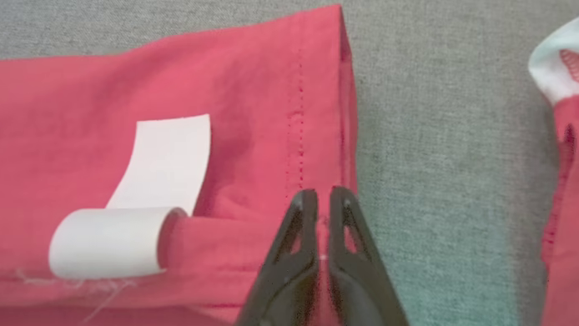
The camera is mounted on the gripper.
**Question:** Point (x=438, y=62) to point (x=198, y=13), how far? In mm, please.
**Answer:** It's about 107mm.

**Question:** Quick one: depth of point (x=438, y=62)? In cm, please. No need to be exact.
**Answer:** About 16cm.

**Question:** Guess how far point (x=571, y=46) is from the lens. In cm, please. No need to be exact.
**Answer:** It's roughly 12cm from the lens.

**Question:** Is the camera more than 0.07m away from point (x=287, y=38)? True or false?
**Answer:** true

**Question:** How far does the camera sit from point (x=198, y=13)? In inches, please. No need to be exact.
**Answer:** Roughly 7in from the viewpoint.

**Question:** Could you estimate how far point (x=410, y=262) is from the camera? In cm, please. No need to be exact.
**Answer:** Its depth is about 13cm.

